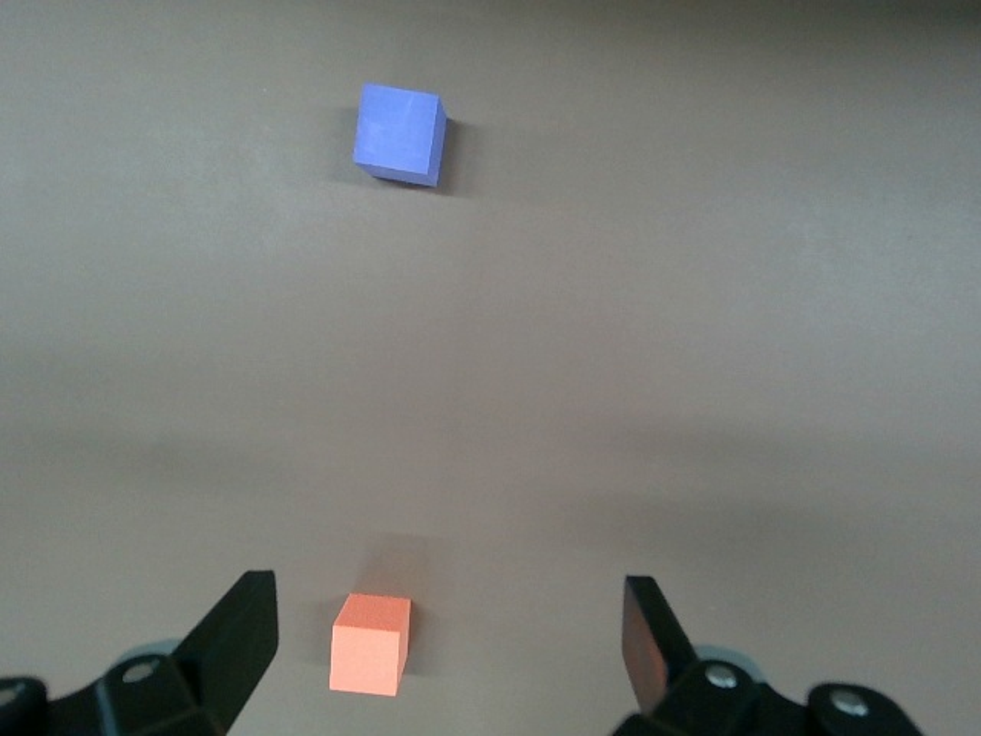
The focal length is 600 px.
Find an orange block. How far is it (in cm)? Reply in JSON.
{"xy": [370, 644], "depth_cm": 52.5}
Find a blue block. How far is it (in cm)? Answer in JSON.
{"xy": [400, 134], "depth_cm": 45.8}
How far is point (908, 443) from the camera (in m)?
0.545
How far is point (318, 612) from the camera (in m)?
0.582
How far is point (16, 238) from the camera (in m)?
0.531
